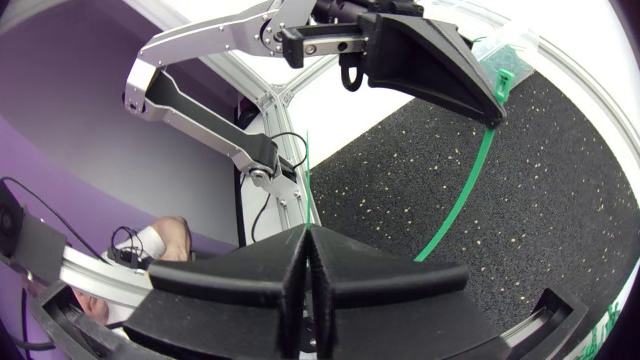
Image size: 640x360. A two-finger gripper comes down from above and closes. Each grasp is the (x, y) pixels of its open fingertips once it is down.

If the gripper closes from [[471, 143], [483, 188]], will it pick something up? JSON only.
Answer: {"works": true}

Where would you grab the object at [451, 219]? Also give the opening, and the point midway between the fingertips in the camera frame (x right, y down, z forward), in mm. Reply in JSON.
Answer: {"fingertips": [[444, 141], [499, 202]], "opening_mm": 57, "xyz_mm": [101, 0, 116]}

